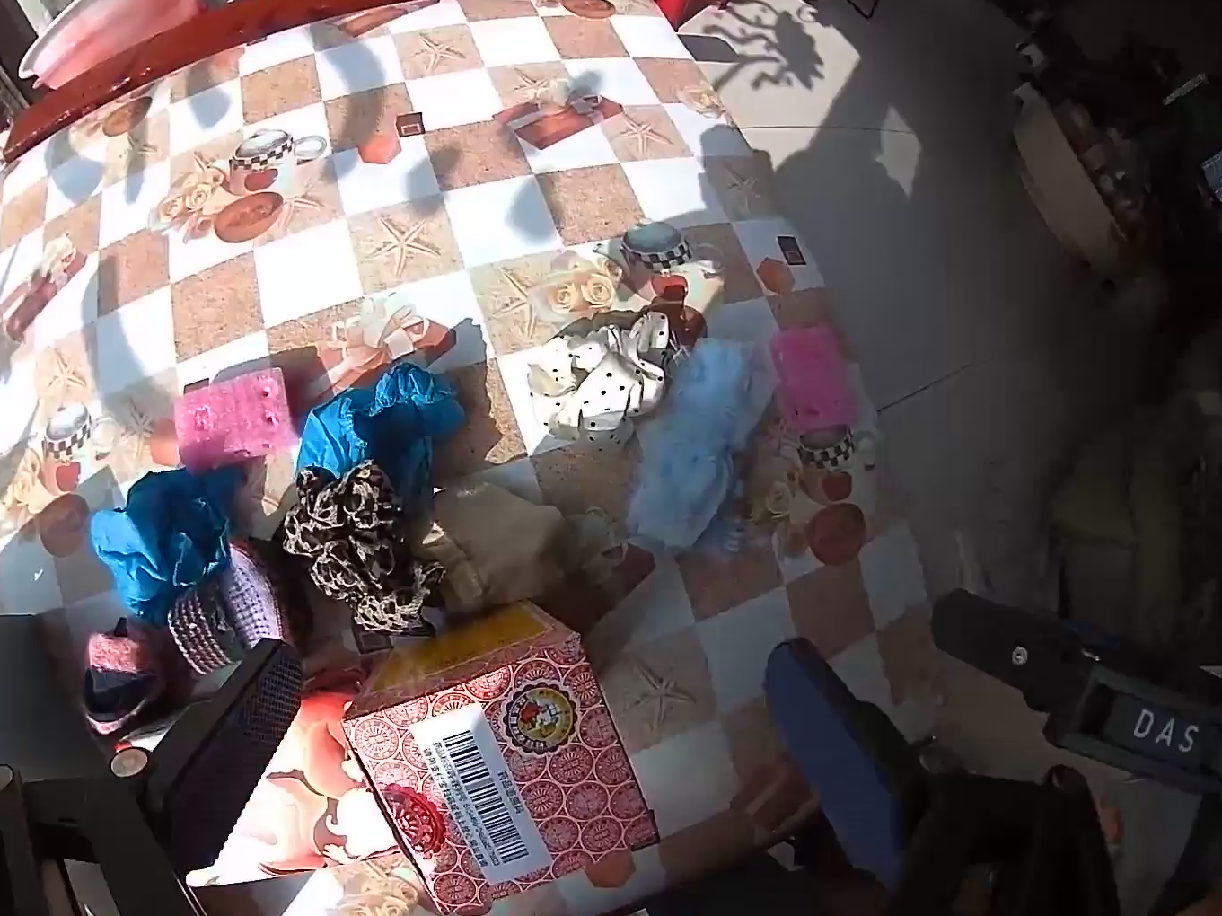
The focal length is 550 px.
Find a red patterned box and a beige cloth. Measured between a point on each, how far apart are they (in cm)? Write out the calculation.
Red patterned box: pixel (482, 735), depth ≈ 14.6 cm
Beige cloth: pixel (497, 544), depth ≈ 26.5 cm
Difference in the image plane ≈ 4.3 cm
Depth difference = 26.5 − 14.6 = 11.9 cm
Distance = √(difference in the image plane² + depth difference²) = √(4.3² + 11.9²) = 12.7 cm
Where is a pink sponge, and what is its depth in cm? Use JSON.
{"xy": [228, 422], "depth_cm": 27.1}
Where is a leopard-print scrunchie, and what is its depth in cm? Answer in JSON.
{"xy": [343, 527], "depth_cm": 23.5}
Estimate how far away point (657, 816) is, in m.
0.29
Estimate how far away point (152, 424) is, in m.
0.28
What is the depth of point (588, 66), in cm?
35.9
